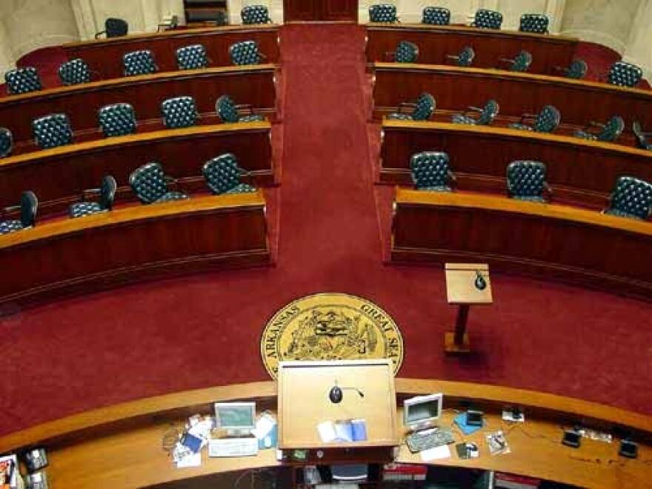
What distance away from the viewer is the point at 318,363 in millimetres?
4246

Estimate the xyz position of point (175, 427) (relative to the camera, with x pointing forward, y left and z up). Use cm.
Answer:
(452, 104, -126)

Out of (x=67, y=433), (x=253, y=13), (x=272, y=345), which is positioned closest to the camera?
(x=67, y=433)

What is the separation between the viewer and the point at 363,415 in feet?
13.3

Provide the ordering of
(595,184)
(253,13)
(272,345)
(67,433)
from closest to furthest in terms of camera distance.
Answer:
1. (67,433)
2. (272,345)
3. (595,184)
4. (253,13)

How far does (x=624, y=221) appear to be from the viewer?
18.9 ft

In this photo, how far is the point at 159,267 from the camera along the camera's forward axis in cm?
620

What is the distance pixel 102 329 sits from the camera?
5762 millimetres

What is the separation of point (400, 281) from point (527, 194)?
1.64m

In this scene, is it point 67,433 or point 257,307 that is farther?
point 257,307

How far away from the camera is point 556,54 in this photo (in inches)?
356

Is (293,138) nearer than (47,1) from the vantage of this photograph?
Yes

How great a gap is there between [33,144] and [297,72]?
12.1 ft

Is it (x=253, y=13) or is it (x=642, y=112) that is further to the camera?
(x=253, y=13)

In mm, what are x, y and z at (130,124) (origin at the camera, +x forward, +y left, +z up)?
(7422, 2224, 1358)

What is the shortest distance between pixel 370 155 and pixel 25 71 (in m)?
4.48

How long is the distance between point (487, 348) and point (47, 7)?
9.28 metres

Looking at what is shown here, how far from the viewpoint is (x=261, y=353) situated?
5.50 metres

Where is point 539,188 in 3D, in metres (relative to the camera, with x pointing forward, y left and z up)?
(6.59, -2.15, 0.56)

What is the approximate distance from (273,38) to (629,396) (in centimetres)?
650

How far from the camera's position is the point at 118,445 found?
4.41 metres

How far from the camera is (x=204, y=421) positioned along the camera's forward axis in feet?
14.9

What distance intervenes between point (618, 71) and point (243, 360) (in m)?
6.14
